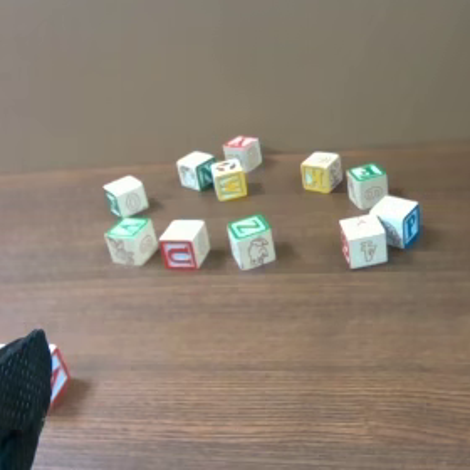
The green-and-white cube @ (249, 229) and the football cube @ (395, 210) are 119 millimetres apart.
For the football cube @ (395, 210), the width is 33 millimetres.
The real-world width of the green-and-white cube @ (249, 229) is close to 35 millimetres.
